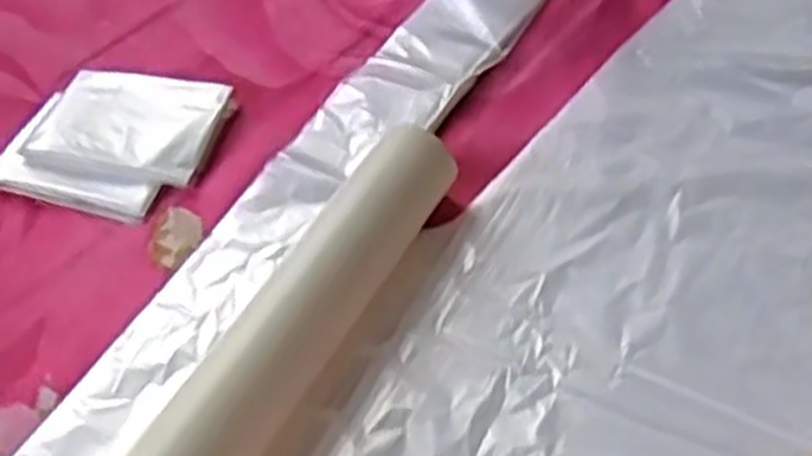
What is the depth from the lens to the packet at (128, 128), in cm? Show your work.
Edge pixels: (41, 112), (216, 138)
Actual size across the line of sight ≈ 8.8 cm
Apparent size = √((216 - 41)² + (138 - 112)²) = 177 px
Focal length ≈ 940 px
Distance from the camera = focal length · actual size / apparent size = 940 · 8.8 / 177 = 46.7 cm
